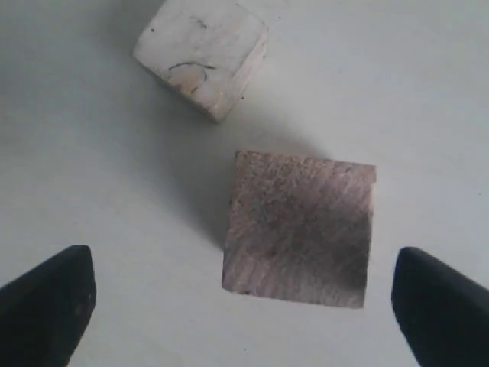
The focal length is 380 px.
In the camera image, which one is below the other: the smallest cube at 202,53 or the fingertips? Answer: the fingertips
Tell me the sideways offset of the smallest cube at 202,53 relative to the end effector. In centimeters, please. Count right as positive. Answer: -1.7
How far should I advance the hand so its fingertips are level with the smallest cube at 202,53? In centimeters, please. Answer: 5.1
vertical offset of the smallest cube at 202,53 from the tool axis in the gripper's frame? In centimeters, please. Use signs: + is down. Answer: -6.4
